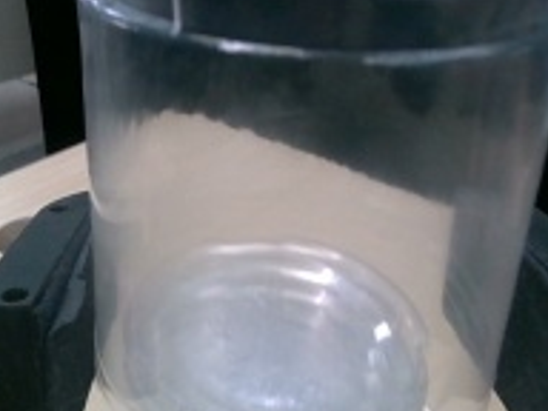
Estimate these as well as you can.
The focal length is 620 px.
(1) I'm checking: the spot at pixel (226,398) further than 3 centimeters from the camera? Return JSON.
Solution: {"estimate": true}
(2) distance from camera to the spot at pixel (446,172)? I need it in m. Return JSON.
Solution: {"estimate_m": 0.064}
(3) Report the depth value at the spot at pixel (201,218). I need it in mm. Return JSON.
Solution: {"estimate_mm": 65}
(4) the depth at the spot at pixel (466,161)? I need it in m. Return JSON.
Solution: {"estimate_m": 0.064}
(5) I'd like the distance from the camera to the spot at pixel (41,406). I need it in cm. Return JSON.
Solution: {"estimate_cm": 7.2}
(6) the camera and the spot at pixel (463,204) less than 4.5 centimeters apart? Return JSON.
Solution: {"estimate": false}
